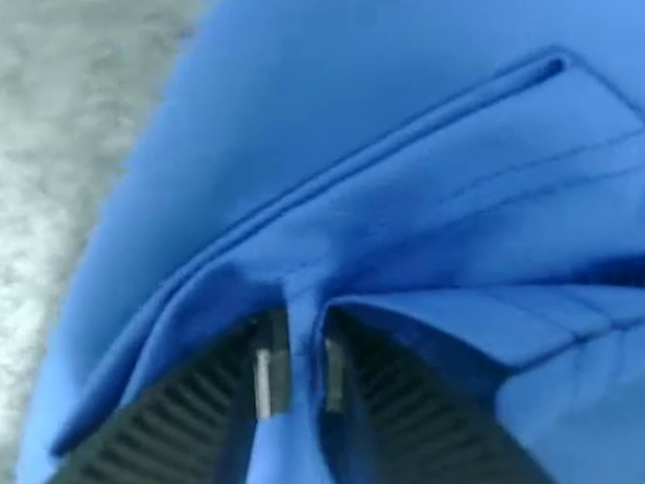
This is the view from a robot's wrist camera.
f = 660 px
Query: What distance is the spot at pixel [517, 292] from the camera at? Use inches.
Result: 5.0 inches
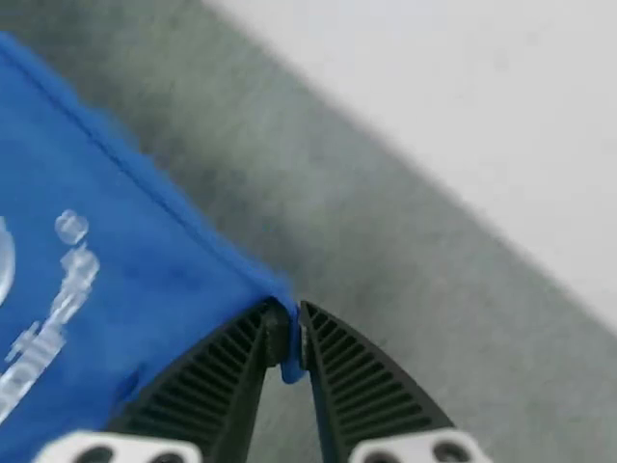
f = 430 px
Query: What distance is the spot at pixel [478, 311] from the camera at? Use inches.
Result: 14.2 inches
